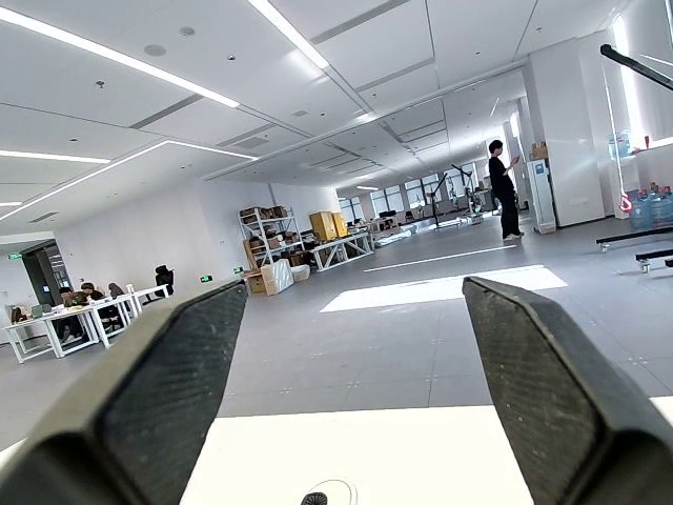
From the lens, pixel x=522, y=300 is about 7.0 cm away.
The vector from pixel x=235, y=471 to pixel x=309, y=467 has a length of 9.0 cm.
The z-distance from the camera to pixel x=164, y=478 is 6.2 cm.
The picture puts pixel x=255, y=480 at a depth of 33.6 cm.
